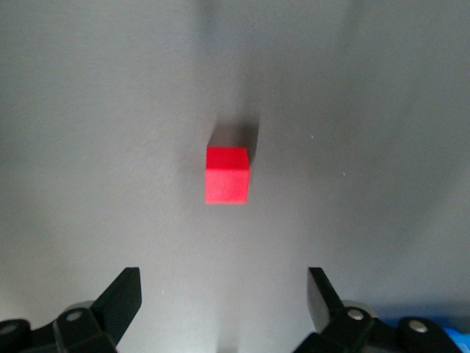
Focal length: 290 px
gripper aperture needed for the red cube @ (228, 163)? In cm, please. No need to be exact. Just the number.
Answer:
4
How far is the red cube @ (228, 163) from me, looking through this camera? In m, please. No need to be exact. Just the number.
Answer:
0.24
